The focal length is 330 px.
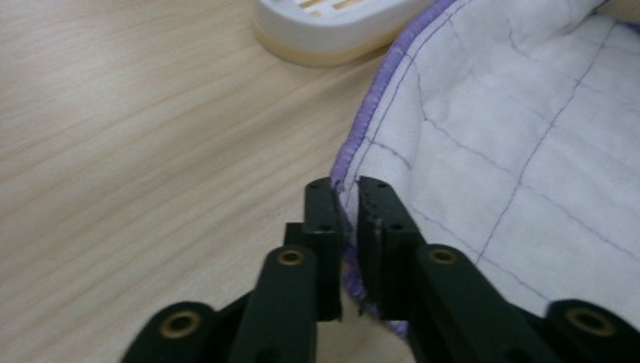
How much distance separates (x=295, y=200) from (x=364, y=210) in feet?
0.16

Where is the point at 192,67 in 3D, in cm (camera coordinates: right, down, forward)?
(-6.2, -5.5, 15.9)

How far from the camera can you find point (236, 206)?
4.98 inches

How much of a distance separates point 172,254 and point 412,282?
0.277 feet

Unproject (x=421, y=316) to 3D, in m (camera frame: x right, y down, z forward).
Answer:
(0.021, 0.028, 0.067)

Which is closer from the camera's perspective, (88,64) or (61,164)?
(61,164)

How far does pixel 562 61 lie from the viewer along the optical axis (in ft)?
0.62

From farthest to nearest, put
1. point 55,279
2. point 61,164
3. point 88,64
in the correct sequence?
point 88,64 > point 61,164 > point 55,279

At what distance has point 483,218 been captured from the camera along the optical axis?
0.447ft

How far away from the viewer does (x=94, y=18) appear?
0.17 metres

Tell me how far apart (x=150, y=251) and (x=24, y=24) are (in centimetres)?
14.1

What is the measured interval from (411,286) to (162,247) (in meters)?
0.09

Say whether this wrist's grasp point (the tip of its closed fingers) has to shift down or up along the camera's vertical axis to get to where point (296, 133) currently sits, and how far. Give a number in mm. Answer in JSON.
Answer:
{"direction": "up", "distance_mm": 28}

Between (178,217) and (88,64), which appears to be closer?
(178,217)

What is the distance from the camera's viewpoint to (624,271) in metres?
0.13

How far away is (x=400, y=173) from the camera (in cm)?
11.8

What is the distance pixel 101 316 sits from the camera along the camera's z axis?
0.337 feet

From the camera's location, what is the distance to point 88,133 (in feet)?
0.44

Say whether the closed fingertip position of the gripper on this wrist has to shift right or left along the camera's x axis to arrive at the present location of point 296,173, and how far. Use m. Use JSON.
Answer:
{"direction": "left", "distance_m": 0.020}

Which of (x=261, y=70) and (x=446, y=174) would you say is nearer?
(x=446, y=174)

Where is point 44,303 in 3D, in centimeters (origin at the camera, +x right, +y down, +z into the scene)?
(-8.7, 3.9, 10.3)

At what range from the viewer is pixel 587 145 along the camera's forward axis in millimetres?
162

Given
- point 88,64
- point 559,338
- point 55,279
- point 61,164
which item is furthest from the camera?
point 88,64

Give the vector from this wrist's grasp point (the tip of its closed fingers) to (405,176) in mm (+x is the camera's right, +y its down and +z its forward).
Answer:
(21, -8, 8)

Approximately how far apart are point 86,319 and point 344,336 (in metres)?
0.08

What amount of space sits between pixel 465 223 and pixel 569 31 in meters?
0.16

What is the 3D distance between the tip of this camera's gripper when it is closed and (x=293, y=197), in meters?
0.03
